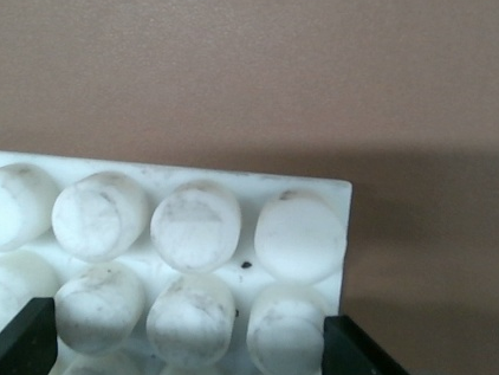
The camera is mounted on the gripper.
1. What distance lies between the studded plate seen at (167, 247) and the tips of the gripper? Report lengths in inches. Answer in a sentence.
The gap from the gripper tips to the studded plate seen at (167, 247) is around 1.8in.
